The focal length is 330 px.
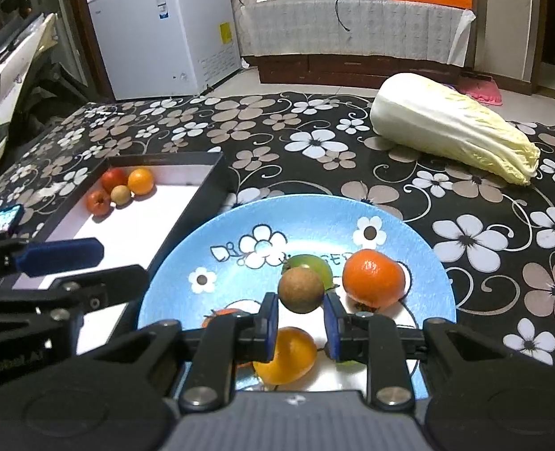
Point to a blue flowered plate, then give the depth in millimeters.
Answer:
(391, 231), 237 millimeters

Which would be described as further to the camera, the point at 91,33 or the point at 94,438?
the point at 91,33

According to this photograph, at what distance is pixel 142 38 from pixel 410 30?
1.53m

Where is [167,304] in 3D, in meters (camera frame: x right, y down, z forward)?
(-0.080, 0.057, 0.226)

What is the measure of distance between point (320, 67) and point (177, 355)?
1842 mm

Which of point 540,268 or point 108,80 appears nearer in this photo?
point 540,268

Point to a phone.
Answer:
(4, 218)

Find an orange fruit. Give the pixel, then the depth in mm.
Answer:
[292, 356], 173 mm

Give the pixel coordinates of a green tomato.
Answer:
(314,264)

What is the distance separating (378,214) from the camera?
9.66 inches

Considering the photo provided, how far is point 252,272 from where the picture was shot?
259mm

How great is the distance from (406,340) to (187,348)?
6.1 centimetres

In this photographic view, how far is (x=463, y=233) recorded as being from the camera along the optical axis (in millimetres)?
260

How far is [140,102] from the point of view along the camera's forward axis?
640 mm

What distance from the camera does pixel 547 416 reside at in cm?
3.8

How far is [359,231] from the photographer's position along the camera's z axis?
255 mm

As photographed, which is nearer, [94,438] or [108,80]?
[94,438]

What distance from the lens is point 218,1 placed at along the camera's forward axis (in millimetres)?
1722

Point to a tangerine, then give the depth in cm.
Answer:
[373, 277], 19.6 cm

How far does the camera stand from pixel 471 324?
0.649ft

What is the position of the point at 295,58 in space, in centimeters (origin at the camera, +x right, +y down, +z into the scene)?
(9.1, -93.2, 169.0)

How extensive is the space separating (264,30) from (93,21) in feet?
4.04

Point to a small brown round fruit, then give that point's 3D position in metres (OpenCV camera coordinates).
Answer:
(301,290), at (0.010, 0.029, 0.143)
